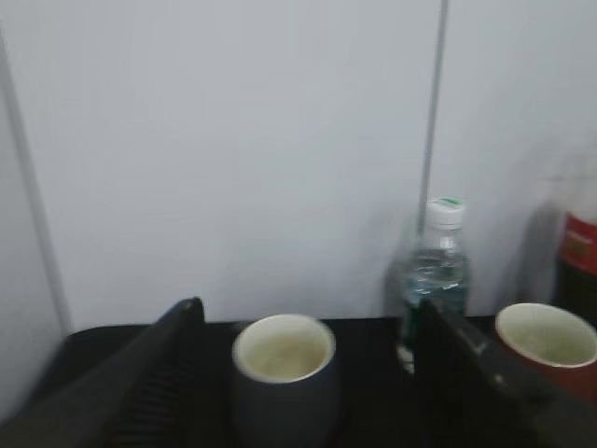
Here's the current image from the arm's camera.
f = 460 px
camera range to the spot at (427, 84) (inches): 17
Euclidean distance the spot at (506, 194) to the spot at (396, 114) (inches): 6
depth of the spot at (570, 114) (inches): 18
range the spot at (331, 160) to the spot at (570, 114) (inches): 9
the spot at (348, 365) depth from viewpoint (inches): 18
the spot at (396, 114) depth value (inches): 18
